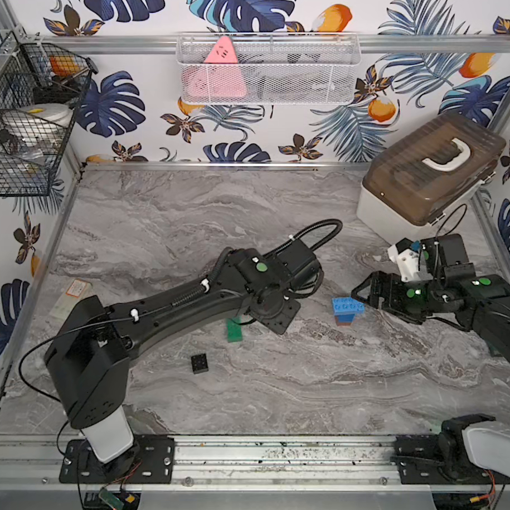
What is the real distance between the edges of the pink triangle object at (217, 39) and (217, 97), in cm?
12.2
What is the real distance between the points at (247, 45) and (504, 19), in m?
0.577
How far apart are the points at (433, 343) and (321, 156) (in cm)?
61.2
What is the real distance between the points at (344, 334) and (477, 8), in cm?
77.5
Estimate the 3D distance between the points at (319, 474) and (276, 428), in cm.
10.7
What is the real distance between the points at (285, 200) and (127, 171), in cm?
47.4
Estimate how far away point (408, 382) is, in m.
0.855
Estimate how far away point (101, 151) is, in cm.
124.5
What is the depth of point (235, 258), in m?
0.583
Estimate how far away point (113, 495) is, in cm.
74.0
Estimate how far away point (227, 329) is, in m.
0.907
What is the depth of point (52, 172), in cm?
75.6
